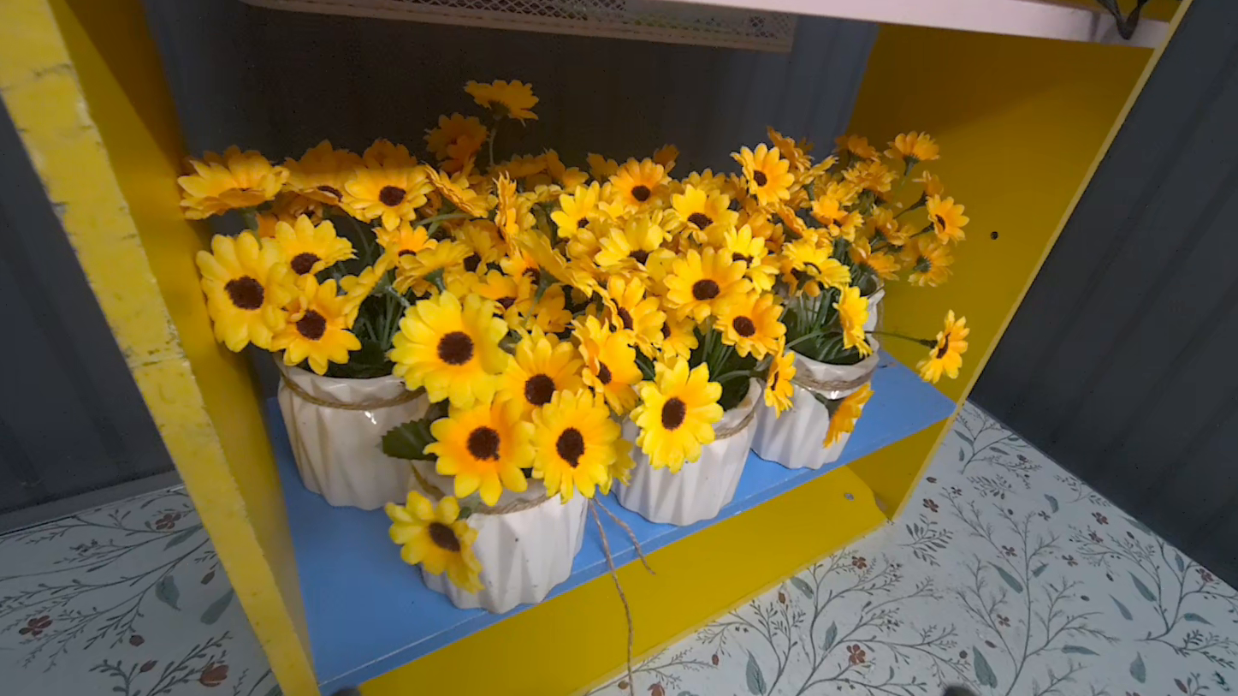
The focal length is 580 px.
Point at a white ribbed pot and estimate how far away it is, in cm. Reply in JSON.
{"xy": [788, 441], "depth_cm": 38.3}
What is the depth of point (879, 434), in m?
0.437
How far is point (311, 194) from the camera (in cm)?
24.4
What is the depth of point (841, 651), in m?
0.458
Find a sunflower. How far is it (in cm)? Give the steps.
Pixel: (446, 352)
Endpoints: (401, 323), (502, 370)
Span in pixels = sqrt((502 - 401)^2 + (370 - 323)^2) = 111 px
Physical span ≈ 3.6 cm
Distance = focal length * physical span / span in pixels = 580 * 3.6 / 111 = 18.8 cm
